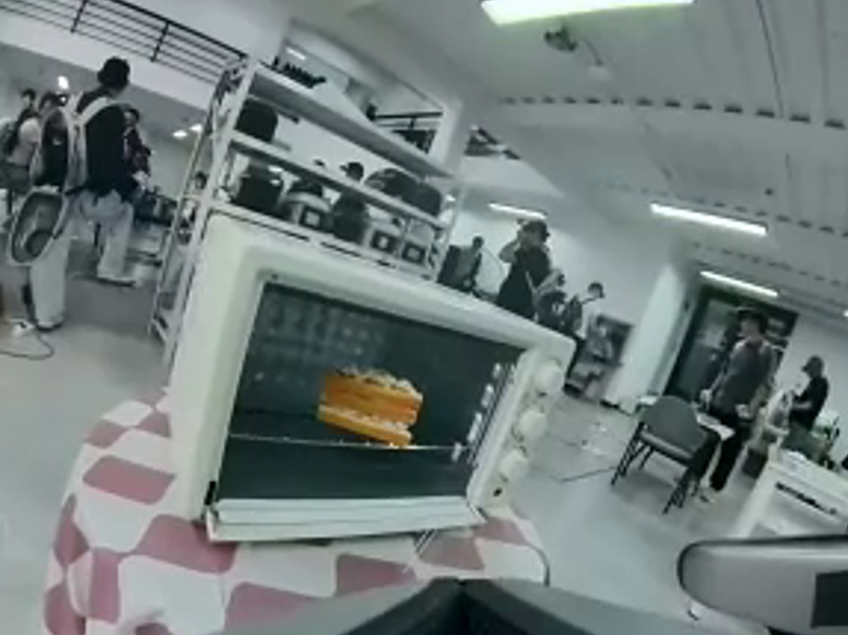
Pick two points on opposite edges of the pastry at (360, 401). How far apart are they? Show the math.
True size ≈ 11.6 cm
Edge pixels: (319, 389), (418, 419)
Size in pixels = √((418 − 319)² + (419 − 389)²) = 103 px
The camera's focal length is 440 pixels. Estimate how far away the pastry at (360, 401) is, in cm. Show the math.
Depth = focal length × true size ÷ size in pixels = 440 × 11.6 ÷ 103 = 49.6 cm
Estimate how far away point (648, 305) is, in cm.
473.9
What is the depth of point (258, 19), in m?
3.794
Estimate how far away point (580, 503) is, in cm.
254.0
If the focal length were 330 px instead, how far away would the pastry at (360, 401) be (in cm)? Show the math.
Depth = focal length × true size ÷ size in pixels = 330 × 11.6 ÷ 103 = 37.2 cm
